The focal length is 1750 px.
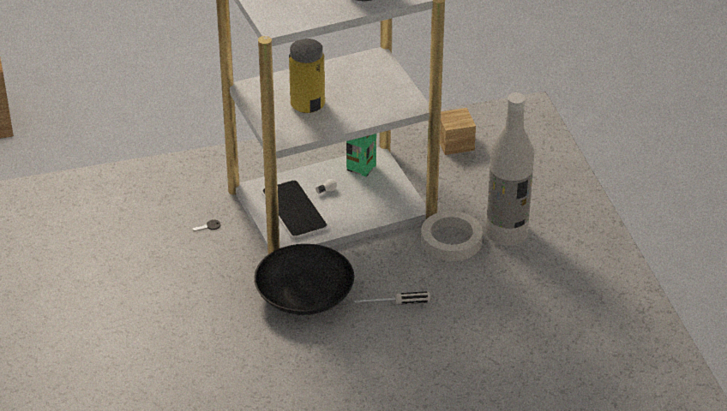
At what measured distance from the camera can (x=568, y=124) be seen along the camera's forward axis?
4.660 meters

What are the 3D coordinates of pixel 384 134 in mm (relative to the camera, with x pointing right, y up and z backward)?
(40, 135, -3299)

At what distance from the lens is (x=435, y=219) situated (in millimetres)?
3152

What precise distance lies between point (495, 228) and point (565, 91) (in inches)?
67.81

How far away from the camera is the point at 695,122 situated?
466.6 centimetres

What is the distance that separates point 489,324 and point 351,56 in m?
0.555

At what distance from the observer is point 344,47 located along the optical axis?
493.3 centimetres

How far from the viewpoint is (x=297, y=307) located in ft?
9.853

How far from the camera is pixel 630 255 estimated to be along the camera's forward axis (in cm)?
311.4

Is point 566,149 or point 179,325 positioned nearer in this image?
point 179,325

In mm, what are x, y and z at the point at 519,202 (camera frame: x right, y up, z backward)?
(273, 5, -3073)

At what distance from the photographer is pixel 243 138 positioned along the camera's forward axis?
15.135 ft

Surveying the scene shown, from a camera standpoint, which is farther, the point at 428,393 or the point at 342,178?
the point at 342,178

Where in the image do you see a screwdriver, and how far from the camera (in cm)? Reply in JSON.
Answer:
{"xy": [403, 298], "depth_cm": 300.3}

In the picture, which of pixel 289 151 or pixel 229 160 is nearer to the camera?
pixel 289 151

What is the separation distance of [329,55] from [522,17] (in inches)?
23.05

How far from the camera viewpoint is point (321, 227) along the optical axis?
313.5 cm

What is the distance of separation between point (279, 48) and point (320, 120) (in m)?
1.949
